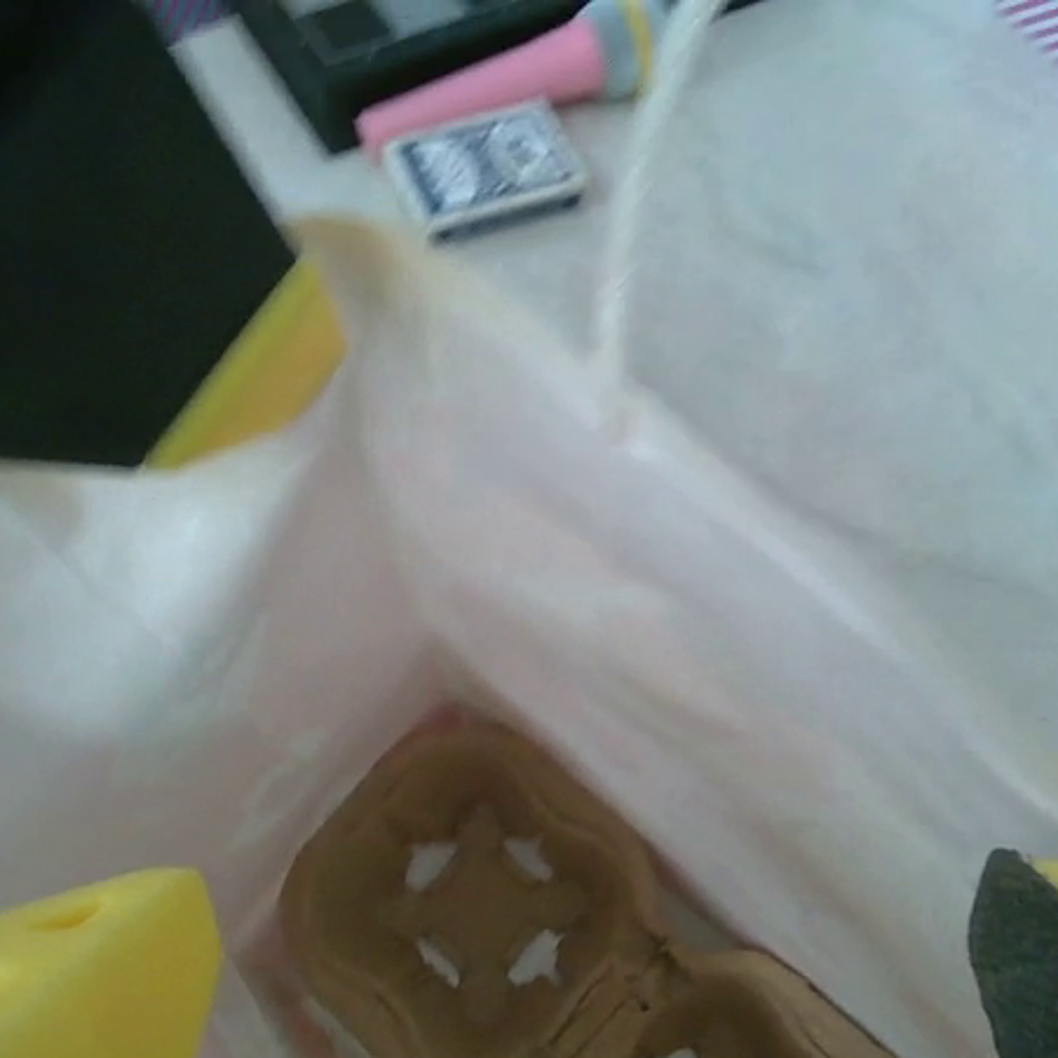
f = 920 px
- Of the card deck at [484, 165] and the brown cup carrier at [552, 941], which one is farther from the camera? Format: JSON
- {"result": "card deck"}
- Does the width of the card deck at [484, 165] exceed 46 mm? Format: JSON
- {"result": true}
